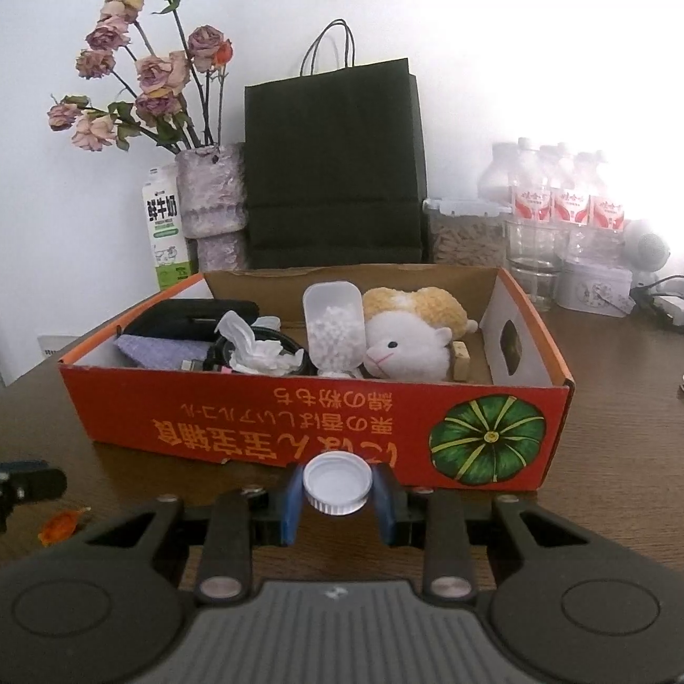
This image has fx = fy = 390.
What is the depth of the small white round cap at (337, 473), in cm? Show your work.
True span: about 2.1 cm
Endpoints: (337, 451), (337, 515)
Span in pixels = 515 - 451 = 64 px
Distance from the camera = focal length * true span / span in pixels = 390 * 2.1 / 64 = 12.8 cm
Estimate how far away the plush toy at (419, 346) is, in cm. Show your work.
True span: about 6.0 cm
Endpoints: (367, 343), (448, 348)
Span in pixels = sqrt((448 - 367)^2 + (348 - 343)^2) = 81 px
Distance from the camera = focal length * true span / span in pixels = 390 * 6.0 / 81 = 28.9 cm
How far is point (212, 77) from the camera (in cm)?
49.3
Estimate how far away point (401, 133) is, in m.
0.417
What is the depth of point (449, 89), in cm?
45.7
